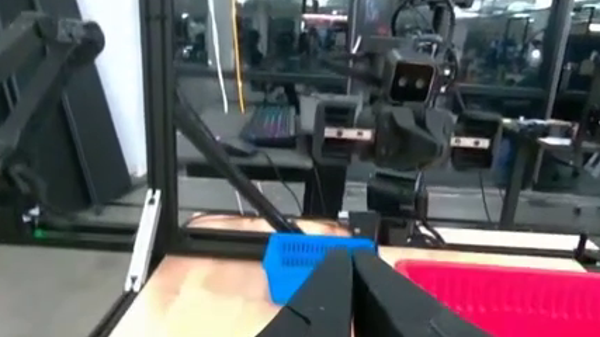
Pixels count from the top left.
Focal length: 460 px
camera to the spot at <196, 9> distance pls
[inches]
Somewhere near 146.7in.
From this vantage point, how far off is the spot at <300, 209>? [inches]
It's about 42.4in away.
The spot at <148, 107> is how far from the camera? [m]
The depth is 0.675m.
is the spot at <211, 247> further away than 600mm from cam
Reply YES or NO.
YES
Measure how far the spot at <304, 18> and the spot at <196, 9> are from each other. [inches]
Close to 34.4in.
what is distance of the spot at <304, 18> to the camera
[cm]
Its depth is about 368.5cm.
